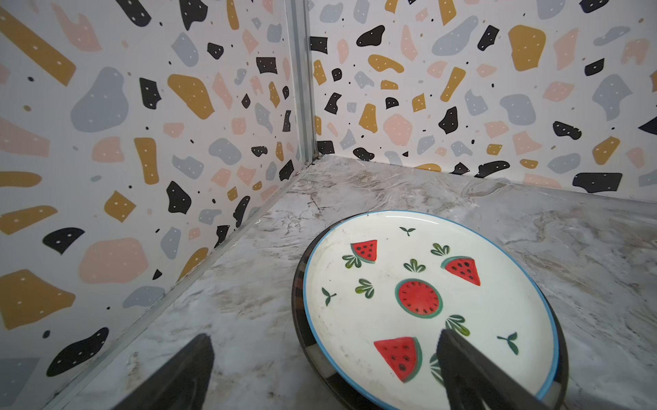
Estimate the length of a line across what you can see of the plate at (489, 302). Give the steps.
Actual size: about 19.9 cm
Opposite edges: (308, 321), (542, 296)
Size in pixels = sqrt((542 - 308)^2 + (321 - 296)^2) = 235 px
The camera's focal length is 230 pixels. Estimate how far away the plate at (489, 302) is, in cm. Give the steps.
Distance from the camera = focal length * actual size / size in pixels = 230 * 19.9 / 235 = 19.5 cm
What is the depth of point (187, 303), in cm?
24.3
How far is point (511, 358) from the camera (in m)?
0.169
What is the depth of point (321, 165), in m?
0.489
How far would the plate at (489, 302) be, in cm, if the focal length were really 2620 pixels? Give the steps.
Distance from the camera = focal length * actual size / size in pixels = 2620 * 19.9 / 235 = 221.9 cm
